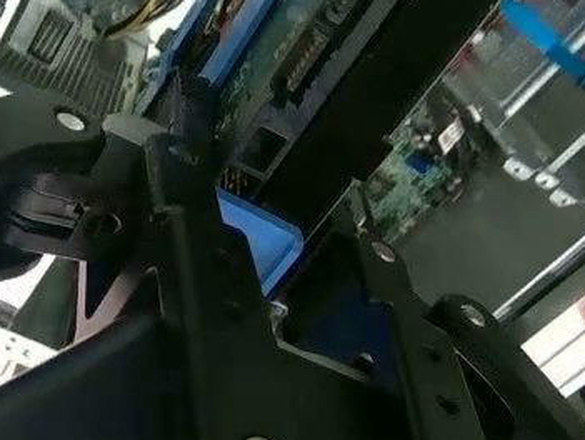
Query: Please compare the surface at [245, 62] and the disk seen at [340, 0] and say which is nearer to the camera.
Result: the disk seen at [340, 0]
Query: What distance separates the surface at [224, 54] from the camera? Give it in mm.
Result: 149 mm
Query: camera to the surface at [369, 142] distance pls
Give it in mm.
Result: 123 mm
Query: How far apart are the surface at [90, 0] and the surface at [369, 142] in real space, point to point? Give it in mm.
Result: 367 mm
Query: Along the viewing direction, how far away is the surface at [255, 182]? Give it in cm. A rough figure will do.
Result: 13 cm
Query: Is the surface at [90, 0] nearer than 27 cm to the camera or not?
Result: no
